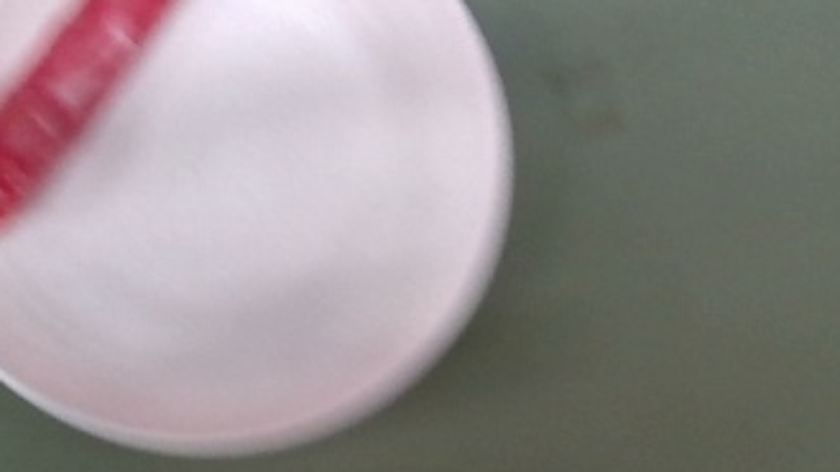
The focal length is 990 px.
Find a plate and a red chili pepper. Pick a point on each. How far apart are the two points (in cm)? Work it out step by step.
Plate: pixel (259, 248), depth ≈ 35.0 cm
Red chili pepper: pixel (8, 154), depth ≈ 31.0 cm
Gap in the image plane ≈ 7.8 cm
Depth gap = 35.0 - 31.0 = 4.0 cm
Straight-line distance = √(gap in the image plane² + depth gap²) = √(7.8² + 4.0²) = 8.8 cm
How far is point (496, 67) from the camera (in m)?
0.352
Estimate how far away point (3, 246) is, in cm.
33.7
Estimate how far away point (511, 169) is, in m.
0.361
